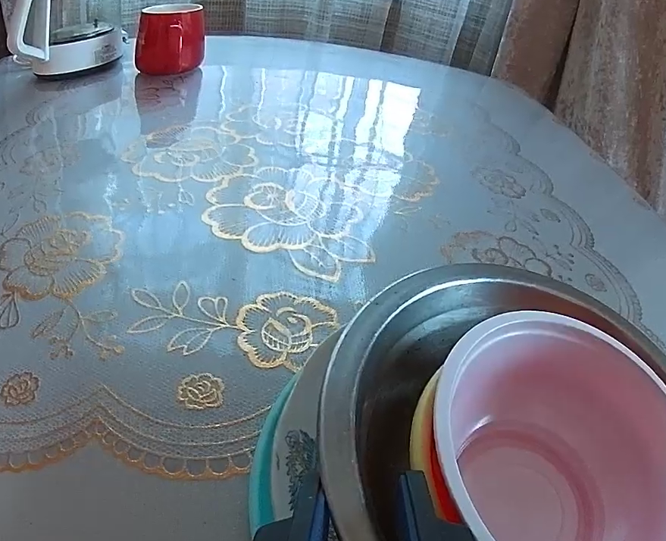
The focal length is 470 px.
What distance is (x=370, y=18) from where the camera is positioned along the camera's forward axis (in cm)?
97.4

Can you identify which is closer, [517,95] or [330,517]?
[330,517]

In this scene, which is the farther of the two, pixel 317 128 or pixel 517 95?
pixel 517 95

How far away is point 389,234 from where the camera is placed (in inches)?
12.68

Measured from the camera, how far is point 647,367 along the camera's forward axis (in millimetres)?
152

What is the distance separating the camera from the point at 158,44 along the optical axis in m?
0.492

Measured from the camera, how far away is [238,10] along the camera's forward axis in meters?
0.939

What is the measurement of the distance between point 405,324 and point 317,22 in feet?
3.214

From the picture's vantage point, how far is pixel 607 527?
0.138 meters

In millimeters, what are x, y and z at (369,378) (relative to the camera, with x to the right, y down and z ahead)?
(11, 32, 136)

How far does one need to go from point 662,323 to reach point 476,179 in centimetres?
21.4

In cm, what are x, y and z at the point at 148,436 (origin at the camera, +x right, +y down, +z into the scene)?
(-8.0, 6.8, 17.8)

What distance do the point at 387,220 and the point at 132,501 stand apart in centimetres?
25.0

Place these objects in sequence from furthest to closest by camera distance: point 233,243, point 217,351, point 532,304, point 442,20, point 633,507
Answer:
point 442,20 → point 233,243 → point 217,351 → point 532,304 → point 633,507

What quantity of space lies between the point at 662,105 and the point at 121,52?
3.307 ft

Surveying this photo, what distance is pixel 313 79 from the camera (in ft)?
1.888

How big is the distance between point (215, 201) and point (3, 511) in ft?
0.782

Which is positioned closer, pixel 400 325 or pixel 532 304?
pixel 400 325

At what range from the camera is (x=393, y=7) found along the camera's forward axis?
0.971 m

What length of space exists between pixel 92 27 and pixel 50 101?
154 mm

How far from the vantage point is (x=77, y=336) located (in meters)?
0.212

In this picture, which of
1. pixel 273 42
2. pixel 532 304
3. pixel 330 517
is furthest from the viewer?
pixel 273 42

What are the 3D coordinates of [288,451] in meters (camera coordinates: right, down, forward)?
(-0.015, 0.058, 0.142)
